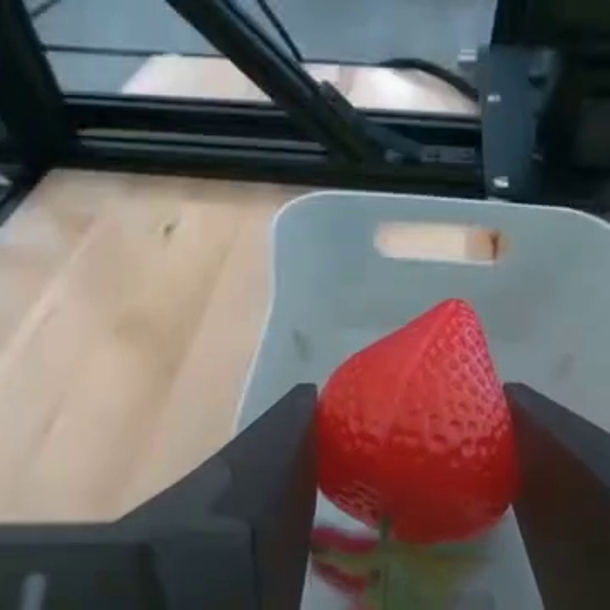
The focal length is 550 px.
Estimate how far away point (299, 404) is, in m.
0.094
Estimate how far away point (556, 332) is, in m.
0.263
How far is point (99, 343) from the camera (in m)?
0.280
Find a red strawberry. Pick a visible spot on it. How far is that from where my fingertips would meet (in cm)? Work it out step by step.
Where the fingertips would meet: at (416, 401), depth: about 10.9 cm
Red strawberry: at (417, 448), depth: about 8.6 cm
Forward = object depth - fingertip depth = 8.6 - 10.9 = -2.3 cm
Right of the fingertips: about -0.2 cm
Down from the fingertips: about 0.4 cm
Total distance = sqrt(forward^2 + right^2 + down^2) = sqrt((-2.3)^2 + (-0.2)^2 + 0.4^2) = 2.3 cm
